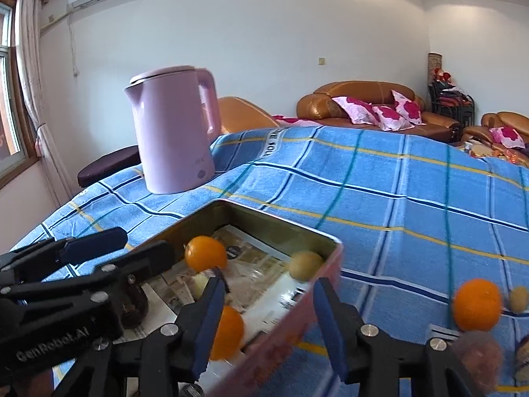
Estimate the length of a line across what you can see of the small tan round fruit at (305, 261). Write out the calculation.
Actual size: about 2.7 cm
Edges: (293, 278), (313, 251)
Size in the image = sqrt((313 - 293)^2 + (278 - 251)^2) = 34 px
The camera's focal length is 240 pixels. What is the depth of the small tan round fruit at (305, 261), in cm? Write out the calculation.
Distance = focal length * actual size / size in the image = 240 * 2.7 / 34 = 19.1 cm
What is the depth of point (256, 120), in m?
1.098
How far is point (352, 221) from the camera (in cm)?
26.7
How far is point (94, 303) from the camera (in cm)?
6.7
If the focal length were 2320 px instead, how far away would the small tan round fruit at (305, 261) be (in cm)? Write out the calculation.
Distance = focal length * actual size / size in the image = 2320 * 2.7 / 34 = 184.2 cm
